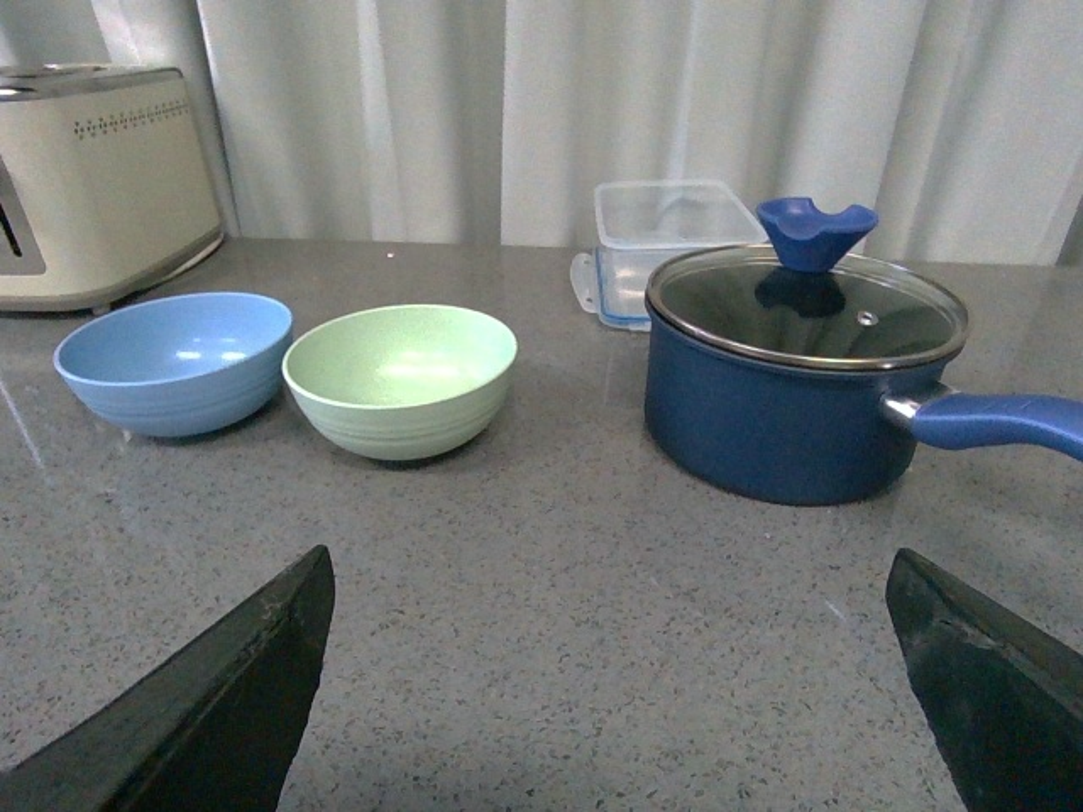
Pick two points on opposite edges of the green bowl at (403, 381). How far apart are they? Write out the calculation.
Actual size ~ 12.1 cm
Opposite edges: (288, 382), (508, 382)
Apparent size = 508 - 288 = 220 px
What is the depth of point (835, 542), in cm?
32.9
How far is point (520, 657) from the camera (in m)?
0.27
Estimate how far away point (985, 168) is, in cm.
66.2
